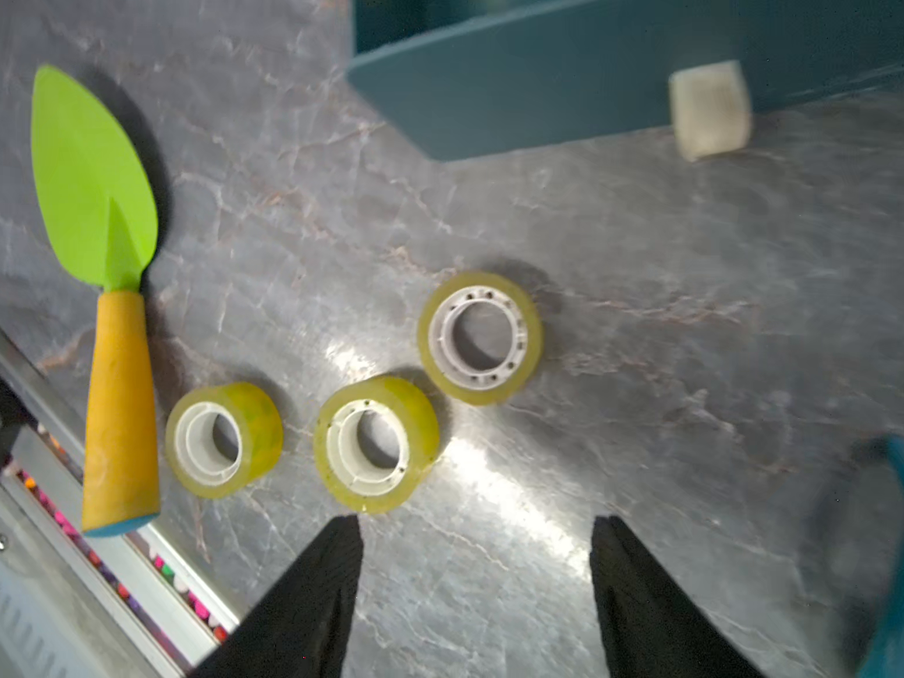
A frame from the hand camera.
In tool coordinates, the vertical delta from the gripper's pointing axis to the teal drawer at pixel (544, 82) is 9.4cm up.
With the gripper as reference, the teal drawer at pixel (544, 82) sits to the right.
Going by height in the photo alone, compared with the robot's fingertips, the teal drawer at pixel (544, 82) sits higher.
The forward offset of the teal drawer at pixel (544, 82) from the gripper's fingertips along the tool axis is 6.3cm.
